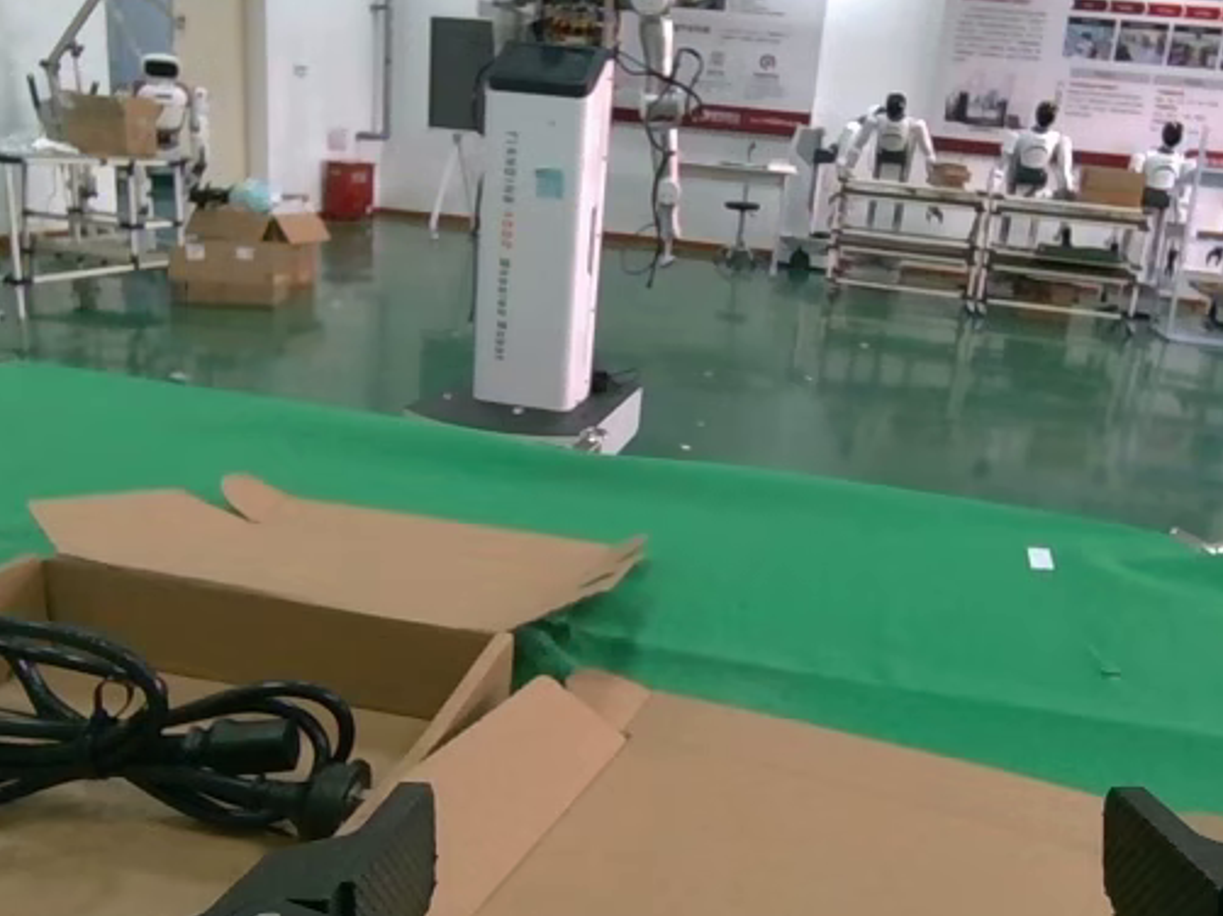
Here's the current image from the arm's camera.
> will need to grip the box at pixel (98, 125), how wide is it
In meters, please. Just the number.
0.301
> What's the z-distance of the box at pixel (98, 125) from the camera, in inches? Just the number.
188.5
